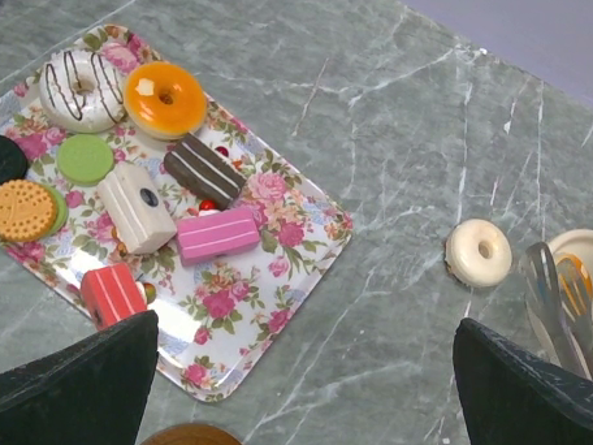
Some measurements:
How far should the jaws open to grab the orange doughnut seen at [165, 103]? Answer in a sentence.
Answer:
To fit around the orange doughnut seen at [165, 103], the fingers should spread 67mm.
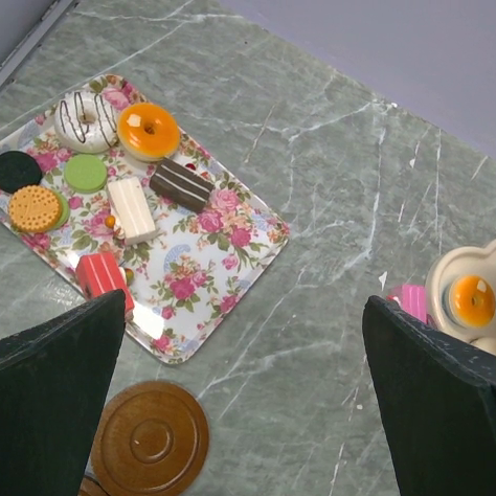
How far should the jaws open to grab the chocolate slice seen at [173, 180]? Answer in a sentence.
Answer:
To fit around the chocolate slice seen at [173, 180], the fingers should spread 39mm.
